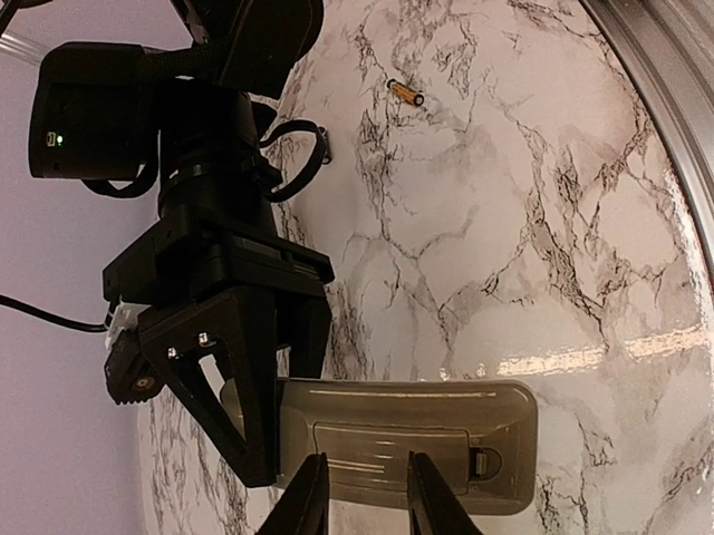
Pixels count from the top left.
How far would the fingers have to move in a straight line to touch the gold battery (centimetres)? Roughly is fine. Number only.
29
